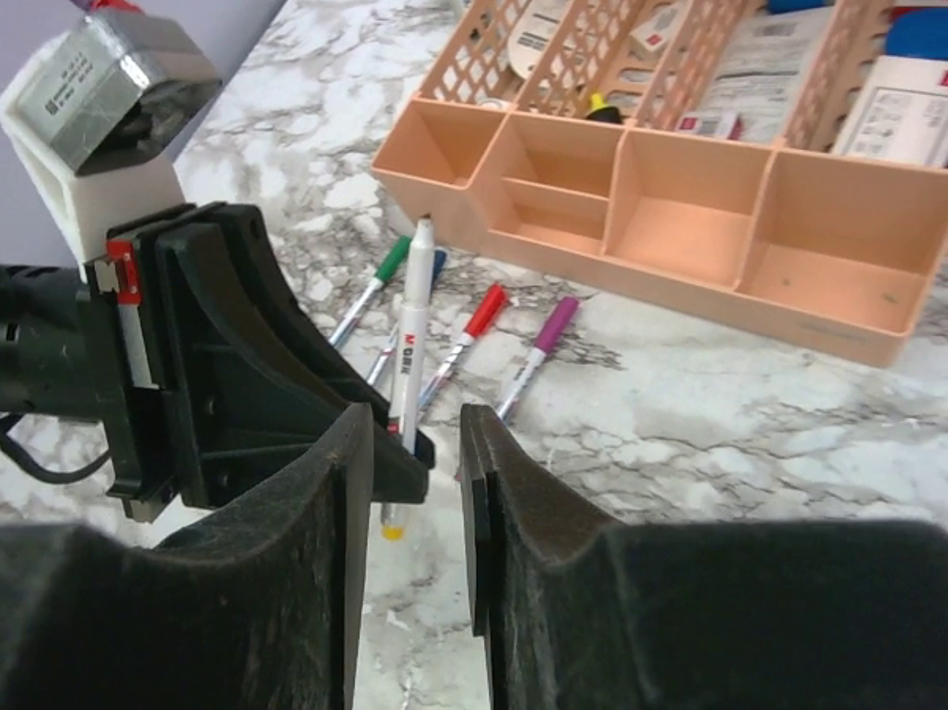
1. Is the fingertip distance to the organizer at x=792, y=242 shorter than 76 cm?
Yes
2. Is the fingertip distance to the purple-capped pen at x=567, y=305 shorter than 20 cm?
No
3. Is the fingertip distance to the green cap at x=391, y=256 shorter than 88 cm?
Yes
